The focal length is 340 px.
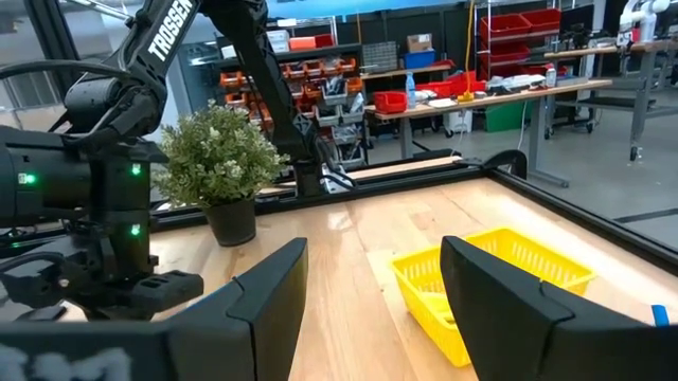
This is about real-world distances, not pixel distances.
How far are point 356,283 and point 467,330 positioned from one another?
0.341 meters

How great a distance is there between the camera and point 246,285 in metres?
0.071

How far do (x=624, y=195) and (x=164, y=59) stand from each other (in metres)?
3.044

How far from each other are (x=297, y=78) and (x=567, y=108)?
138.20 inches

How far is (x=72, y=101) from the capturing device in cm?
31.3

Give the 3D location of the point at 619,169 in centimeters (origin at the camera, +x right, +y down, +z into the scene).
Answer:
(237.7, -18.8, 288.1)

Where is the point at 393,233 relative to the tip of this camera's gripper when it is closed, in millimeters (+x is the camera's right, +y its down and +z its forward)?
(71, 46, 419)

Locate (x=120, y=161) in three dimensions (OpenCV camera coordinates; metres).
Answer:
(-0.198, -0.027, 0.304)

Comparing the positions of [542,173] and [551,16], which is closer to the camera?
[542,173]

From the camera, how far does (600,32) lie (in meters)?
3.716

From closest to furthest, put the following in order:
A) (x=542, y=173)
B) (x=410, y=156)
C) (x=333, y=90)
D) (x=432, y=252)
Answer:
1. (x=432, y=252)
2. (x=333, y=90)
3. (x=410, y=156)
4. (x=542, y=173)

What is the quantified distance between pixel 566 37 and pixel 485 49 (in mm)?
828

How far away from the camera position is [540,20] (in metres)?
3.921

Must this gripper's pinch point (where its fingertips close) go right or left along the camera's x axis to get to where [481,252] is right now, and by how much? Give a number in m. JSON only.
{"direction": "right", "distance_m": 0.027}

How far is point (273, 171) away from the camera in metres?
0.516

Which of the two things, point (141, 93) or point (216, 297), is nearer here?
point (216, 297)

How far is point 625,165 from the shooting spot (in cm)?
293.5

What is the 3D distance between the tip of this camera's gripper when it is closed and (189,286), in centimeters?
26.6

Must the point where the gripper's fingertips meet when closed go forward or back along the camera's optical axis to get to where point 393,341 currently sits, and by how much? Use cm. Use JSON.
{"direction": "forward", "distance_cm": 21.5}

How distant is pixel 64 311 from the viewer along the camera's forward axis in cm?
43.3

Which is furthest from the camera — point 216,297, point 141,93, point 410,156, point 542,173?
point 542,173

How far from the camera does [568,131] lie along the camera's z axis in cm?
419.1

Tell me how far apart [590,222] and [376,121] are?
2263mm

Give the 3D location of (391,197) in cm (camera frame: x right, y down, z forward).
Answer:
(9.9, 1.1, 67.1)

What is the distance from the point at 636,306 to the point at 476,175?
0.407 metres

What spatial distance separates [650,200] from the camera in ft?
7.517
